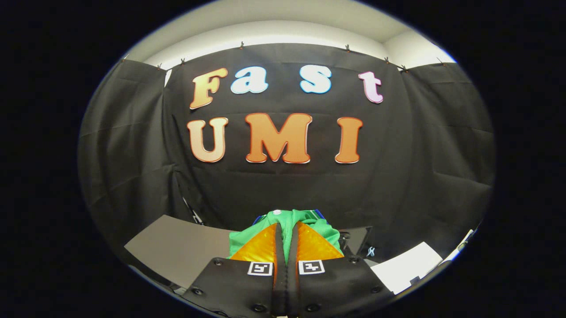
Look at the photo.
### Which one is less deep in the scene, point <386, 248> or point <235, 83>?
point <235, 83>

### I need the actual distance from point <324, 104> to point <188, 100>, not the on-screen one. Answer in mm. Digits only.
859

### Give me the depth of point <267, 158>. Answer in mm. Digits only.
778

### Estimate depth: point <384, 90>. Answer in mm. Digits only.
743

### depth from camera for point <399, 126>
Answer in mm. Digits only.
780

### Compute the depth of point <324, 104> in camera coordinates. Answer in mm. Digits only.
742

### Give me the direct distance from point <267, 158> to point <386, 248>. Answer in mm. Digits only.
1461

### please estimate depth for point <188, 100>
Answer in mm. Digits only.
664

